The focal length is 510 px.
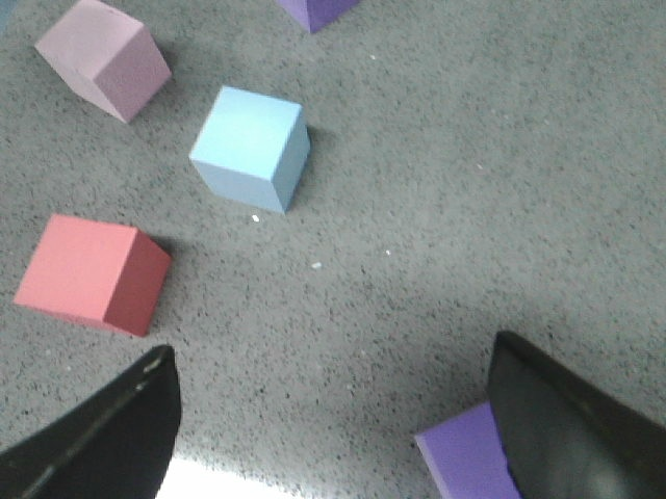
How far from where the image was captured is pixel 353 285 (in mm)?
366

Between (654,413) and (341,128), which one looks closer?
(654,413)

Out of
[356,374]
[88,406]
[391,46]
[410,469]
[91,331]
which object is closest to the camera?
[88,406]

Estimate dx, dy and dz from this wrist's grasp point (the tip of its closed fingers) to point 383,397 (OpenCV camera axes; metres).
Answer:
(0.032, 0.073, 0.221)

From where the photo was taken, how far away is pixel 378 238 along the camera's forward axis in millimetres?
377

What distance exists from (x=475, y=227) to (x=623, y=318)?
0.113 metres

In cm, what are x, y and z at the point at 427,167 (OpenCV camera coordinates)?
(7.5, -5.4, 39.6)

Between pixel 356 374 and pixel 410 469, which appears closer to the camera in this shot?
pixel 410 469

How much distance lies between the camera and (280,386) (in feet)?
1.131

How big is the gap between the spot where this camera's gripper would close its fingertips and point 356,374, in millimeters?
235

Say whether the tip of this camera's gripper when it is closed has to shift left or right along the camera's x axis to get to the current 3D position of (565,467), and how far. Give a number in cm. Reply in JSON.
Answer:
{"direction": "right", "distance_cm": 3.5}

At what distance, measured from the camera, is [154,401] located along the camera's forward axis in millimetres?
102

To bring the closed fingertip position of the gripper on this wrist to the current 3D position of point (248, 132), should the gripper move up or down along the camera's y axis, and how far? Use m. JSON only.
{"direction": "up", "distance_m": 0.103}

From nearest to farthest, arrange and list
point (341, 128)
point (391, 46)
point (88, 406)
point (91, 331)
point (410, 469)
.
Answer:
1. point (88, 406)
2. point (410, 469)
3. point (91, 331)
4. point (341, 128)
5. point (391, 46)

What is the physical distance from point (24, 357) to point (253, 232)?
182mm

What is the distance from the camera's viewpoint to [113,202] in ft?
1.323

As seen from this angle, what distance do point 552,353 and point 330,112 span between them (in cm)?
24.4

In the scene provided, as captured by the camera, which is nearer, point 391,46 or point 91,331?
point 91,331

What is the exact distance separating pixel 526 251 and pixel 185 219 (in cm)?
25.2

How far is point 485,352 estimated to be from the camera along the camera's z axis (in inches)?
13.50

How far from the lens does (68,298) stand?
0.313 meters

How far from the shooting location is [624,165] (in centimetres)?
38.4

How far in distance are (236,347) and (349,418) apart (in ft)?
0.295

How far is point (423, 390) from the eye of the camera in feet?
1.106

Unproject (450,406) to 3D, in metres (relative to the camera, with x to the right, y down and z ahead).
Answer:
(0.078, 0.109, 0.332)

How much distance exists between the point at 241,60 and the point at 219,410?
28.7cm

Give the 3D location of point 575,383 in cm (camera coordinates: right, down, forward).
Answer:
(4.3, 2.5, 9.0)
